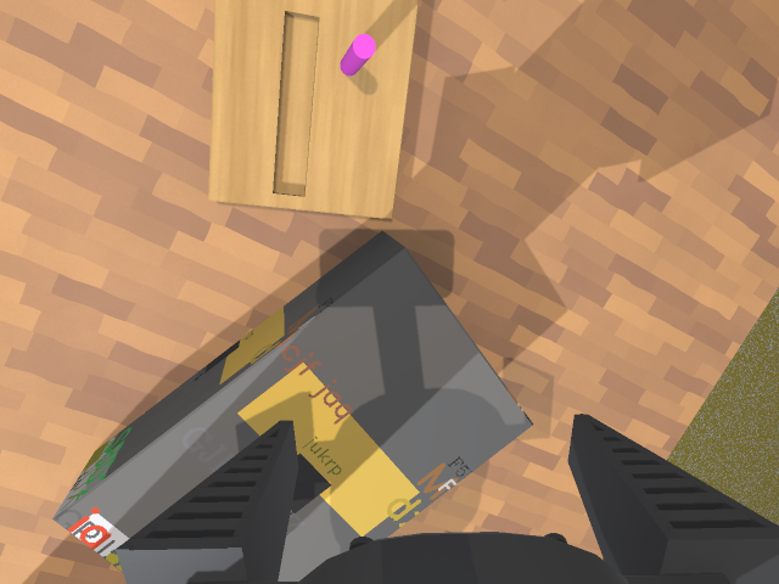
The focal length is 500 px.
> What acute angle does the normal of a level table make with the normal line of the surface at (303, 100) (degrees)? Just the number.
0
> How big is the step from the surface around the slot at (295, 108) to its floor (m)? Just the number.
0.005
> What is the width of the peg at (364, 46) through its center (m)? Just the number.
0.007
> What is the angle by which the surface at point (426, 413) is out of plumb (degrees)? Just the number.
90
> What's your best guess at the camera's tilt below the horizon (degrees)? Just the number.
71
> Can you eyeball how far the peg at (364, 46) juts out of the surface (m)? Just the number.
0.036
